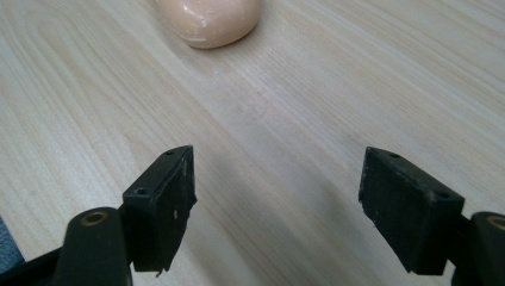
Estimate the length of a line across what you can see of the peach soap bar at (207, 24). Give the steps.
Real span ≈ 4.6 cm
Endpoints: (170, 24), (255, 24)
Apparent span = 255 - 170 = 85 px
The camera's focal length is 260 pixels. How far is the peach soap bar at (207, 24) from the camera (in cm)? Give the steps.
Depth = focal length × real span / apparent span = 260 × 4.6 / 85 = 14.1 cm
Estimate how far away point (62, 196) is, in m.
0.13
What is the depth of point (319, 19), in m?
0.15
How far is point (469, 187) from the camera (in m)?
0.12
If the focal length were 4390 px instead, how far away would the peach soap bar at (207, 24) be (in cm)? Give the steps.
Depth = focal length × real span / apparent span = 4390 × 4.6 / 85 = 237.6 cm
